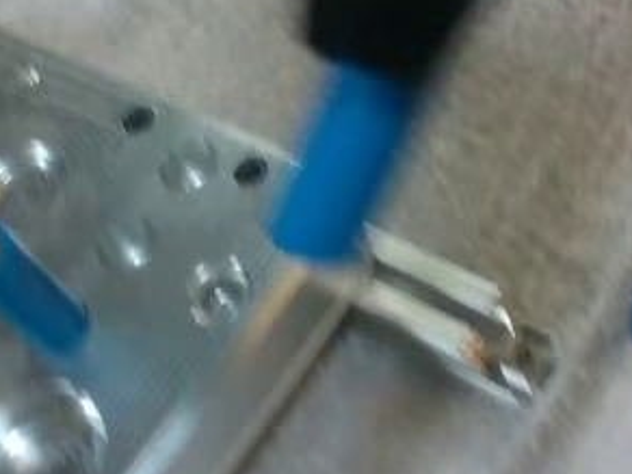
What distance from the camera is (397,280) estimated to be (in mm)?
396

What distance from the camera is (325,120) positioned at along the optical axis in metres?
0.200

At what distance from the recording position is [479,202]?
16.75 inches

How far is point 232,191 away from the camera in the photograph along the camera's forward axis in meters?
0.384

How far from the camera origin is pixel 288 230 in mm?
214

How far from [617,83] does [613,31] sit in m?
0.022

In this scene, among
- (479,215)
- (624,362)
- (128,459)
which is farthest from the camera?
(479,215)

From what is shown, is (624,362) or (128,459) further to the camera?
(624,362)

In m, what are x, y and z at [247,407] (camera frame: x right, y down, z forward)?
(-0.019, 0.049, 0.375)

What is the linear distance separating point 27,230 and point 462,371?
0.137 meters

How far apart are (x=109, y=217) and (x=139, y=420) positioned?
6.9 centimetres

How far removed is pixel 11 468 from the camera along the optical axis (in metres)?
0.359

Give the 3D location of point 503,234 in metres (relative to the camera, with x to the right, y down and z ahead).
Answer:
(0.059, -0.001, 0.416)

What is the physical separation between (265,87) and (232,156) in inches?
3.65

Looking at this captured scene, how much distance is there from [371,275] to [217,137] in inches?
2.45

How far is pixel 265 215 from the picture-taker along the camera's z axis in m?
0.376

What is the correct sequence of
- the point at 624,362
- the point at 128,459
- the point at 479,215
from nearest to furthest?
1. the point at 128,459
2. the point at 624,362
3. the point at 479,215

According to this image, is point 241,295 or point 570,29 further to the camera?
point 570,29

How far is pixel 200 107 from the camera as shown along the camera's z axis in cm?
48.2

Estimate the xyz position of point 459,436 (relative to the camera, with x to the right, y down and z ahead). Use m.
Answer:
(0.042, 0.059, 0.385)

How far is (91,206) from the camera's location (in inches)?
15.62

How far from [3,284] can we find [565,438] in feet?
0.531

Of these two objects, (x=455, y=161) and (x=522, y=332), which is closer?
(x=522, y=332)
